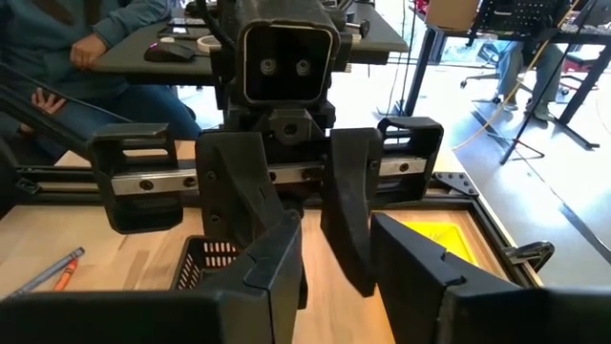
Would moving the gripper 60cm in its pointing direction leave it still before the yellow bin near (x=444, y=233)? no
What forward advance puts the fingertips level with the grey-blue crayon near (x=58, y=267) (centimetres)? 22.6cm
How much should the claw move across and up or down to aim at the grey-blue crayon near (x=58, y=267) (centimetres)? left 33.2cm; down 19.5cm
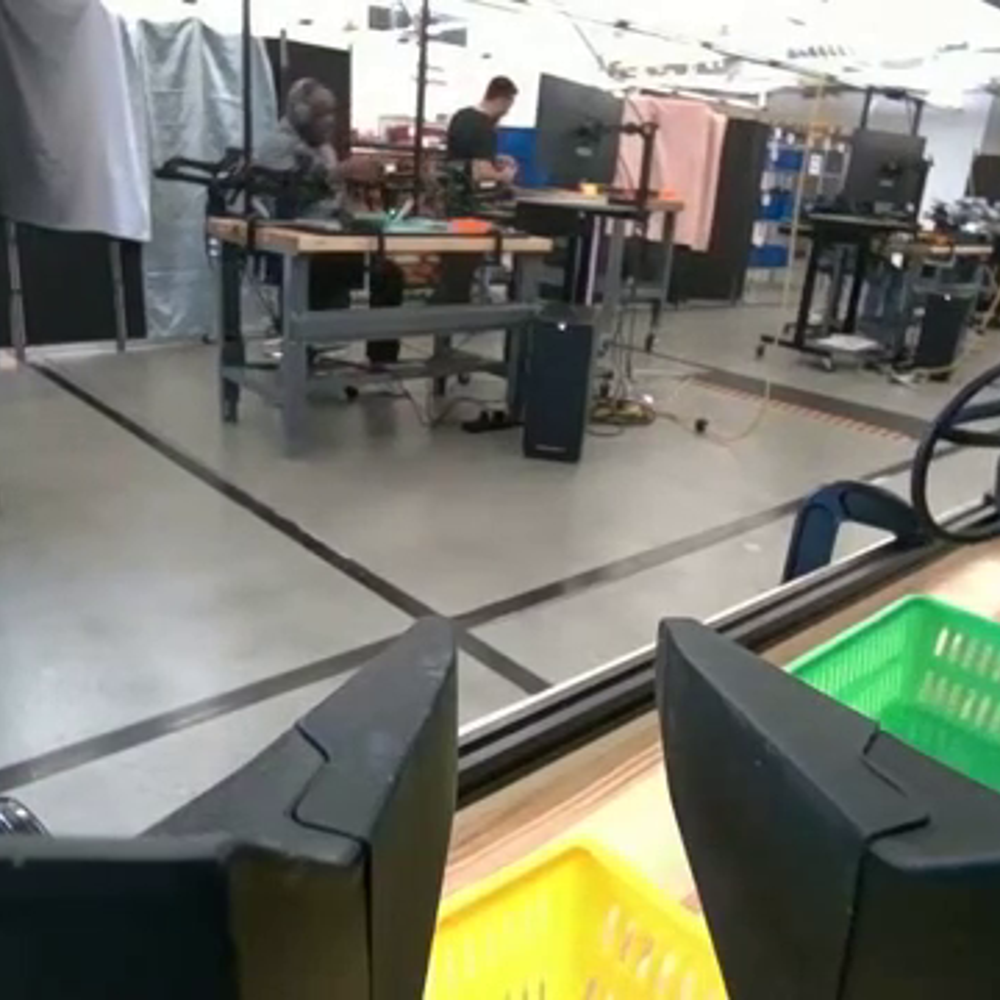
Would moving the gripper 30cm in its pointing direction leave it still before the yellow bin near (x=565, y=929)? no
